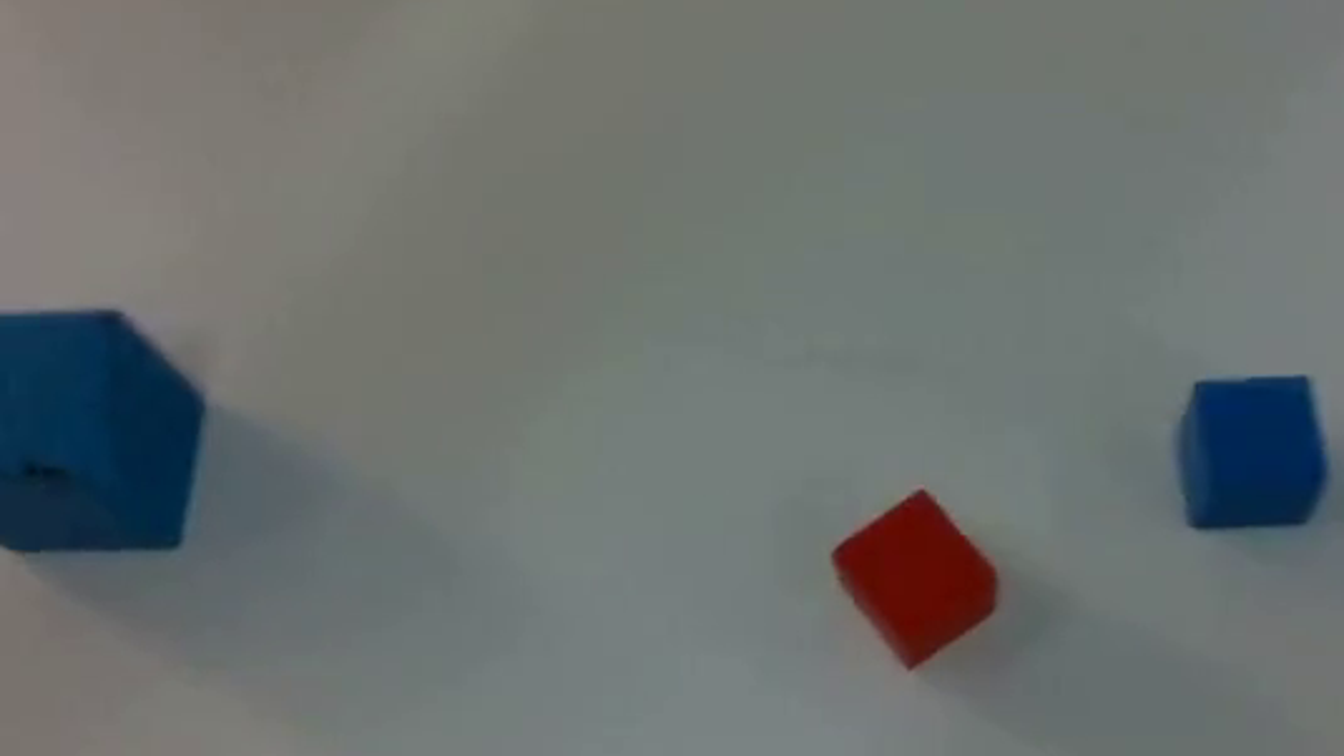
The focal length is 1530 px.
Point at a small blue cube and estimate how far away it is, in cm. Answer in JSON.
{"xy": [1254, 453], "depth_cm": 37.3}
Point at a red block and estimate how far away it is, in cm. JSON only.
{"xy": [918, 578], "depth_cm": 36.9}
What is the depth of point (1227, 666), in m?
0.382
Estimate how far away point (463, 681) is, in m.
0.397
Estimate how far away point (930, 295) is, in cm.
43.3
